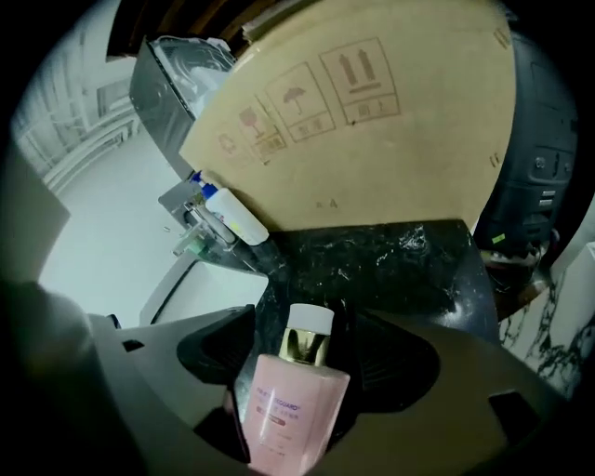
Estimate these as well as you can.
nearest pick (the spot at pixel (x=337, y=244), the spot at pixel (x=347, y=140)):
the spot at pixel (x=347, y=140)
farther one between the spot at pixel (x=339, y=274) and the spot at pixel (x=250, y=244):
the spot at pixel (x=250, y=244)
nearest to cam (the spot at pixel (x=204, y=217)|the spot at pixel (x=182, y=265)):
the spot at pixel (x=204, y=217)
